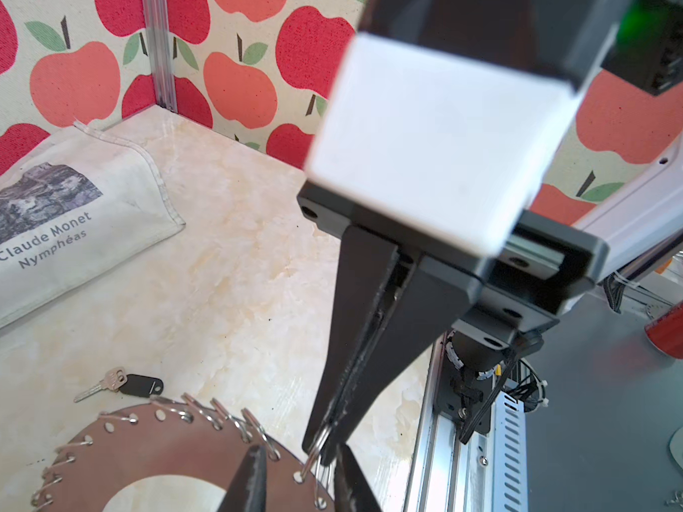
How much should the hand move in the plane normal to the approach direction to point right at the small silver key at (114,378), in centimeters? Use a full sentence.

Aligning the claw with the small silver key at (114,378) in the gripper frame takes 20.7 centimeters to the left and 19.2 centimeters down.

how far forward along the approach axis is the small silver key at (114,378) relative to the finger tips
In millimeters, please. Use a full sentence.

The fingertips would come level with the small silver key at (114,378) after a forward move of 232 millimeters.

